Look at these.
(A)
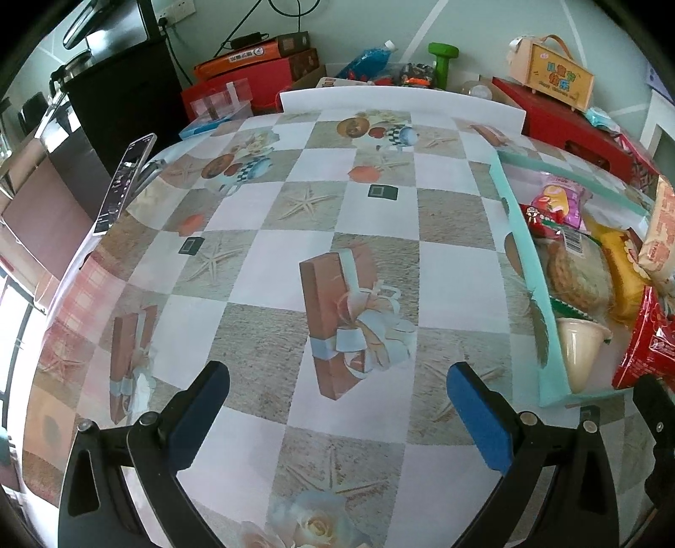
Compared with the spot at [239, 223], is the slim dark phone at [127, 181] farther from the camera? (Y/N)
Y
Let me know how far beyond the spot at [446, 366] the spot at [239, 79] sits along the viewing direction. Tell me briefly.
Approximately 10.4 inches.
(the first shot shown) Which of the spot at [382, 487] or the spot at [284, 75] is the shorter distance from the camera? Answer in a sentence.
The spot at [382, 487] is nearer the lens.
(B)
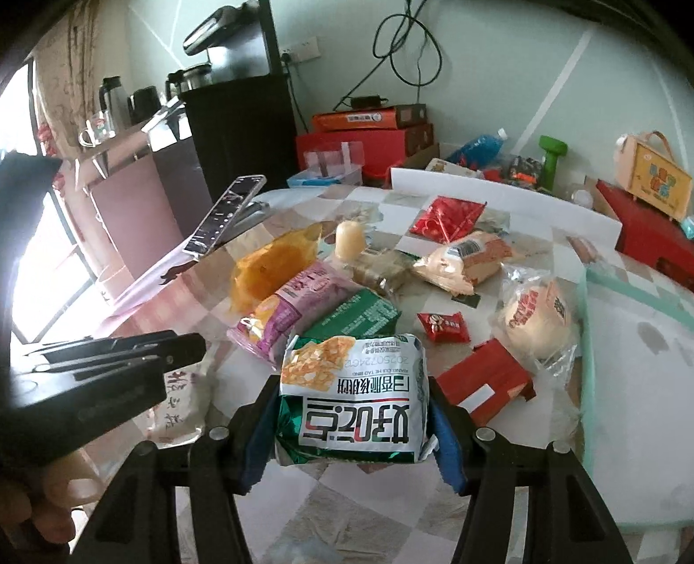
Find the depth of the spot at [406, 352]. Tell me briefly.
4.1 inches, roughly.
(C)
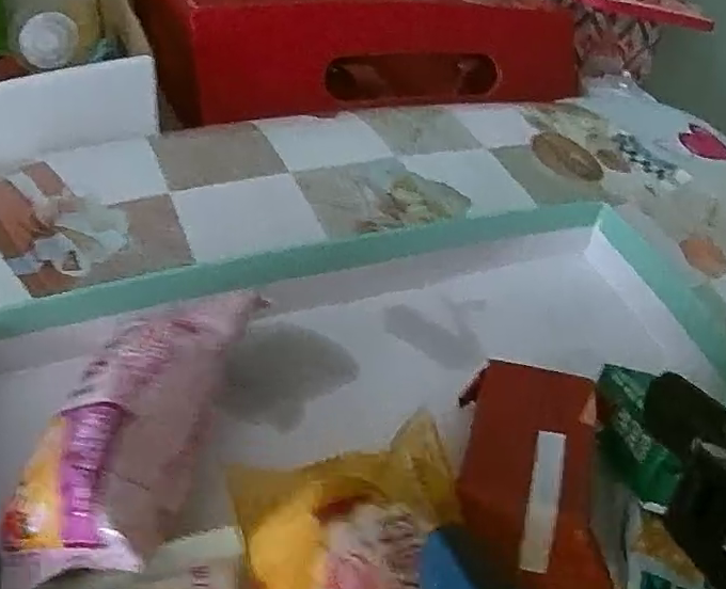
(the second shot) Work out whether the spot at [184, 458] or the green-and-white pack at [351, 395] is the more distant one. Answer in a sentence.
The green-and-white pack at [351, 395] is the more distant one.
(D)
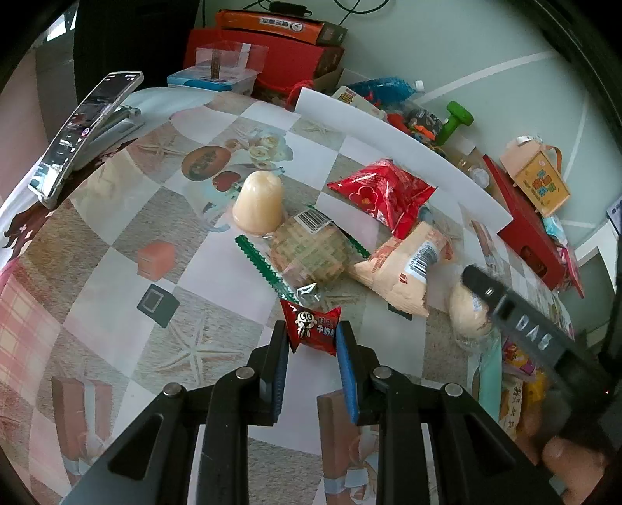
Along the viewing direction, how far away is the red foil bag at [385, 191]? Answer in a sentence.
The depth is 7.0 inches.
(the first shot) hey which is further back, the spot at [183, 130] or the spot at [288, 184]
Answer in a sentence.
The spot at [183, 130] is deeper.
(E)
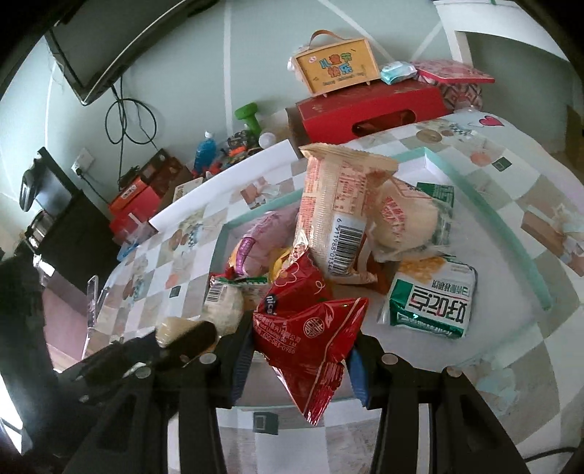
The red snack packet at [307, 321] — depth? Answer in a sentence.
I'd say 3.8 inches.
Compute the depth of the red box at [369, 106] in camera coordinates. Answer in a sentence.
I'd say 14.5 inches.
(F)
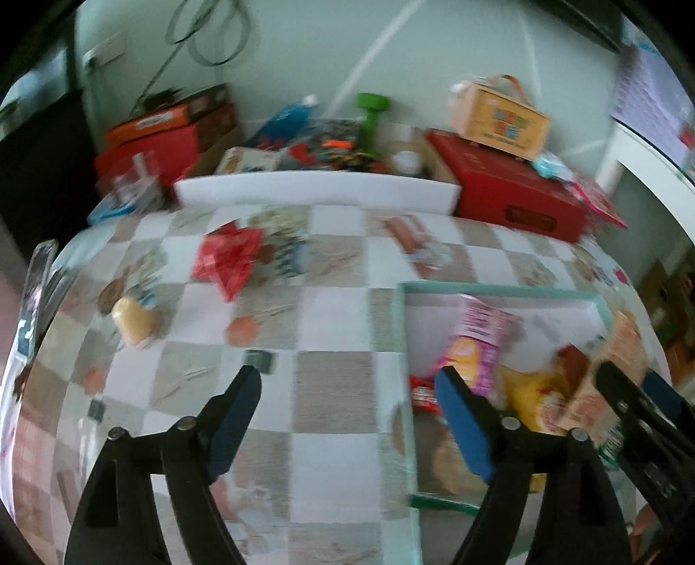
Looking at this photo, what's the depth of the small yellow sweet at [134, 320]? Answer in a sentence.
I'd estimate 7.1 inches.
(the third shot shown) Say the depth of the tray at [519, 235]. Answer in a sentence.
Its depth is about 11.5 inches.
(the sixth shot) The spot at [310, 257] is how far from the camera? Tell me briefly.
Roughly 10.5 inches from the viewpoint.
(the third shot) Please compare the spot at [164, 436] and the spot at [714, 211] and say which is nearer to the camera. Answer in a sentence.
That's the spot at [164, 436].
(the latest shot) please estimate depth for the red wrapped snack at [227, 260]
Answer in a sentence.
The red wrapped snack at [227, 260] sits about 8.2 inches away.
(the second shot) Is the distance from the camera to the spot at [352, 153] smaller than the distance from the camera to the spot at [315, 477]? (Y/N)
N
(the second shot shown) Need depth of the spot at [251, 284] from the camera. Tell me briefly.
8.7 inches from the camera.
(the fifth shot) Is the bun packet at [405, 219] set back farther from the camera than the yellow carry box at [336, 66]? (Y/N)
N
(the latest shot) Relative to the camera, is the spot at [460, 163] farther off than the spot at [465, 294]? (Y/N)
Y
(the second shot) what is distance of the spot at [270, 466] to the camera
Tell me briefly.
About 5.3 inches from the camera.
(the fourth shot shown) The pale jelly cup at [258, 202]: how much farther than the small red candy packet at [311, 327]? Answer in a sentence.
It's 1.4 inches deeper.
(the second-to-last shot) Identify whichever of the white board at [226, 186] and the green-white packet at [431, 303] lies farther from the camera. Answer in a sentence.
The white board is deeper.
